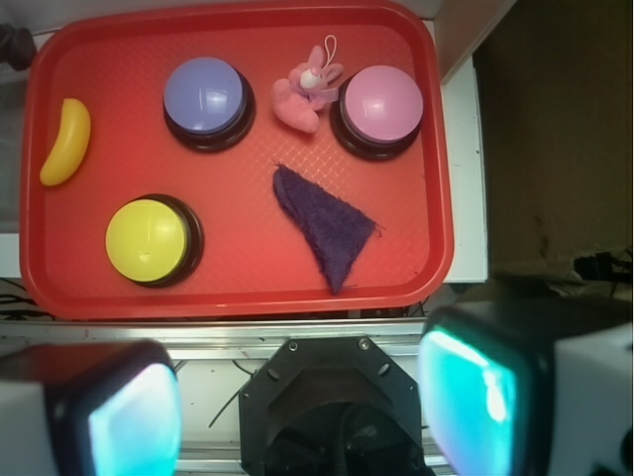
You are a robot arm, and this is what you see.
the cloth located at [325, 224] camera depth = 0.292 m
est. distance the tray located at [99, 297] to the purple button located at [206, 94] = 0.210 m
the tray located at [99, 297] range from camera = 0.296 m
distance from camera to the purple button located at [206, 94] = 0.280 m
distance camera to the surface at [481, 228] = 0.315 m
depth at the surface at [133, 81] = 0.313 m
